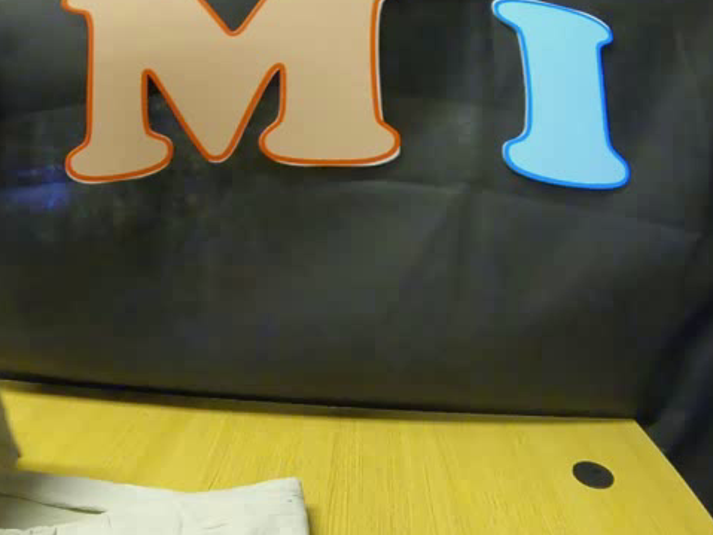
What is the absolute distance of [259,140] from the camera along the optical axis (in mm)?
492

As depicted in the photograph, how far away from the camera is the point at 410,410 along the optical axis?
0.612 meters

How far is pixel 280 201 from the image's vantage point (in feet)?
1.685

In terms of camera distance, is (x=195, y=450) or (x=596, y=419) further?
(x=596, y=419)

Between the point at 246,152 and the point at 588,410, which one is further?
the point at 588,410

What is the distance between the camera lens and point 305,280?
1.769 ft

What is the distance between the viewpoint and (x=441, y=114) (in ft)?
1.655

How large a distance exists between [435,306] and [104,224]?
0.394 metres

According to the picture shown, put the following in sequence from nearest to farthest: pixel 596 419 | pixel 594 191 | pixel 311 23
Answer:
pixel 311 23 < pixel 594 191 < pixel 596 419

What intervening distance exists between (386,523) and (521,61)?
583 millimetres

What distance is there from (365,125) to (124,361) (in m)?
0.439

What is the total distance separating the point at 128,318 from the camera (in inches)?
21.27

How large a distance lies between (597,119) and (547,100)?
6.9 cm

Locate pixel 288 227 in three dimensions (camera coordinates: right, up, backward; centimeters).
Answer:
(-7.3, 5.1, -52.2)

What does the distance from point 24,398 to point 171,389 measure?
23.6 cm

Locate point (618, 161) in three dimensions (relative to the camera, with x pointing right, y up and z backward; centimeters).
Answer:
(31.6, 16.6, -51.7)

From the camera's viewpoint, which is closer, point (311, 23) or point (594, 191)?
point (311, 23)

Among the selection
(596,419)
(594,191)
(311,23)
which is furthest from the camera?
(596,419)

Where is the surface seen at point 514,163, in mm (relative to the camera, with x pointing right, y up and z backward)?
(177, 142, -518)

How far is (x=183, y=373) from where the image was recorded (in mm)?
570

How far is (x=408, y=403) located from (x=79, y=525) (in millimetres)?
425

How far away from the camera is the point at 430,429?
56.7cm

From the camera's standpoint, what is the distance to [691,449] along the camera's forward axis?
60.0 cm
